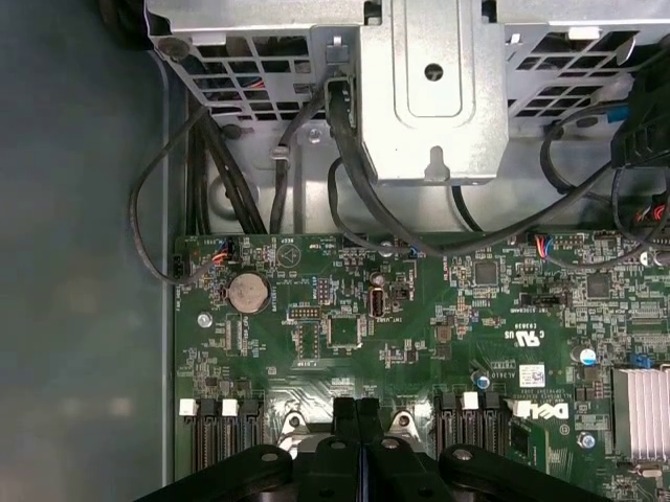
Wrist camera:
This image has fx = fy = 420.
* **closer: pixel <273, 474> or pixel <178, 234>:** pixel <273, 474>
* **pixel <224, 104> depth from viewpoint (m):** 0.202
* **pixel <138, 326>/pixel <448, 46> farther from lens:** pixel <138, 326>
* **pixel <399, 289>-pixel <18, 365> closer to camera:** pixel <18, 365>
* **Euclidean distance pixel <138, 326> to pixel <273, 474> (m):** 0.111
